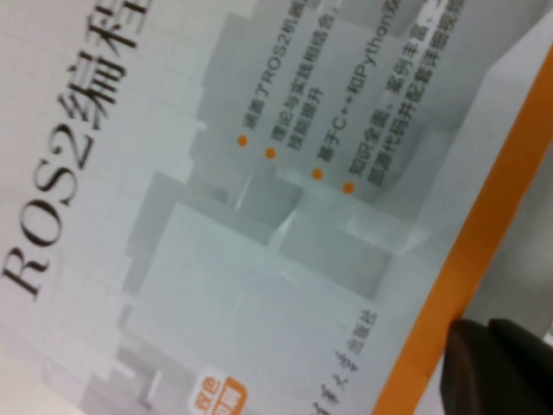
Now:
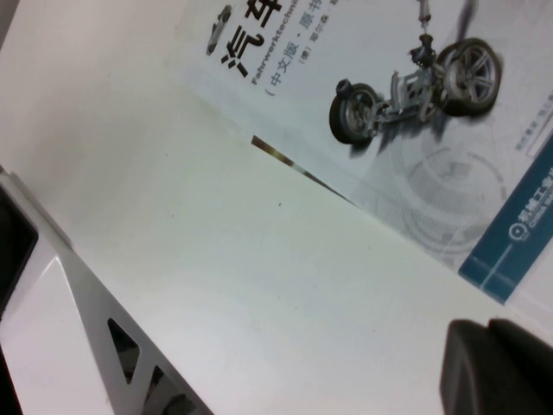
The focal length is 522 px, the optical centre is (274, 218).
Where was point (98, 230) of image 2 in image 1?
out of view
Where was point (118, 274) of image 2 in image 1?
out of view
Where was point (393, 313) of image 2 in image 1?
out of view
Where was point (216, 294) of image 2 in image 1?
out of view
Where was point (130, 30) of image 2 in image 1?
out of view
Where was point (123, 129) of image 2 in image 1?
out of view
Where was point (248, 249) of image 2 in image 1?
out of view
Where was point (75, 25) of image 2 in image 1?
out of view
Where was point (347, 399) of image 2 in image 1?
out of view
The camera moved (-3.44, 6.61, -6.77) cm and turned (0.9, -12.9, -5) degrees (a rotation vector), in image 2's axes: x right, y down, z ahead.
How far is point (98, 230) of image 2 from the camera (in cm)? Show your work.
In image 1: out of view, so can't triangulate
Estimated depth ≈ 37.1 cm
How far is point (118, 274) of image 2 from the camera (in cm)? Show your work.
In image 1: out of view, so can't triangulate
Estimated depth ≈ 35.9 cm
